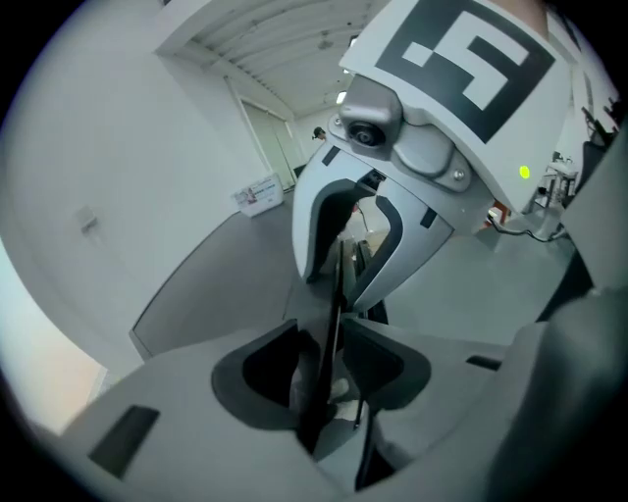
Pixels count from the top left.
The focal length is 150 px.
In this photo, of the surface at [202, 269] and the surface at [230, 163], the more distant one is the surface at [230, 163].
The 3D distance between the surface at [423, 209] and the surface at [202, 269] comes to 322 mm.
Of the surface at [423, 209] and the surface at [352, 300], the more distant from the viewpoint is the surface at [352, 300].
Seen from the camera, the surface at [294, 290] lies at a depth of 132 mm.
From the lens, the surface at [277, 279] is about 147 mm away.
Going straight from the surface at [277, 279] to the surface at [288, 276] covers 13 mm.
